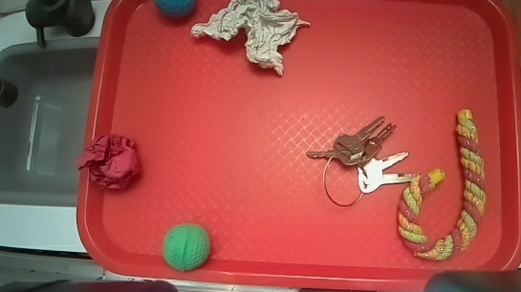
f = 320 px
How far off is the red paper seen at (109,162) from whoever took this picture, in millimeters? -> 272 millimeters
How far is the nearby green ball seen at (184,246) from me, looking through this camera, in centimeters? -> 26.5 centimeters
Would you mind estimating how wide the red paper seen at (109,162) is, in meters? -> 0.045 meters
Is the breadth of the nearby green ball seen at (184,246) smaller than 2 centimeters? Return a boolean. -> False
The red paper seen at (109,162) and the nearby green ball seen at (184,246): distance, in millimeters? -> 101 millimeters
